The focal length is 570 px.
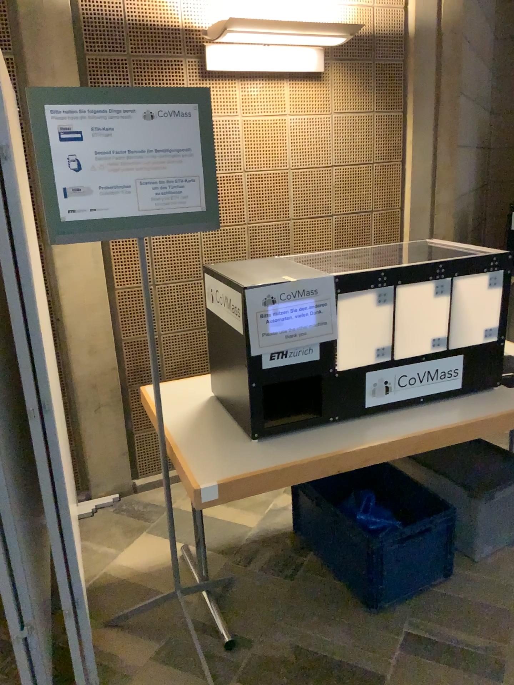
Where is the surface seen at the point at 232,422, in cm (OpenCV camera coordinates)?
(-8, 31, 199)

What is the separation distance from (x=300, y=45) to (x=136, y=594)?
2.41 metres

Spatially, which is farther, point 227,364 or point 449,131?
point 449,131

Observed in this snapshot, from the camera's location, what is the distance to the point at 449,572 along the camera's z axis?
2.26 meters

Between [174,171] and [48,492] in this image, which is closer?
[48,492]

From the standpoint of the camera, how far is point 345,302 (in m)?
1.84

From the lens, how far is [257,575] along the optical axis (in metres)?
2.30

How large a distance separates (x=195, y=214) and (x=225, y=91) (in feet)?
4.14

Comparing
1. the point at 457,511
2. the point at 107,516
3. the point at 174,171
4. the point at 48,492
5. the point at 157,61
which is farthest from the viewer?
the point at 107,516

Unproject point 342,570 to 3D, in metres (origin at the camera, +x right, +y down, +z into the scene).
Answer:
(0.34, 0.91, 2.22)

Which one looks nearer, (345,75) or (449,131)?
(345,75)

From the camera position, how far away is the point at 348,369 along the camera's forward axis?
1.90 metres

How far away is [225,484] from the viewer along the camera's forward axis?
5.38 ft

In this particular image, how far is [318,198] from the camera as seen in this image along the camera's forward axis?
301cm

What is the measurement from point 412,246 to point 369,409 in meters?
1.35

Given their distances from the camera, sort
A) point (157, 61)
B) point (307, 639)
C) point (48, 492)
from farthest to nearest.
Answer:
point (157, 61), point (307, 639), point (48, 492)

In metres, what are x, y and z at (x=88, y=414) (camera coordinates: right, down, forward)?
(-0.82, 0.39, 2.79)

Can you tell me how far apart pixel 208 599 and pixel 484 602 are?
1028mm

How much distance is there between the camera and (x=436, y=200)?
3.30 metres

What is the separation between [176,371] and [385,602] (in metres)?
1.43

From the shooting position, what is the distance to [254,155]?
111 inches

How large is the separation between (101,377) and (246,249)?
966 mm

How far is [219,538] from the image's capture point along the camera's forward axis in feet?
8.29
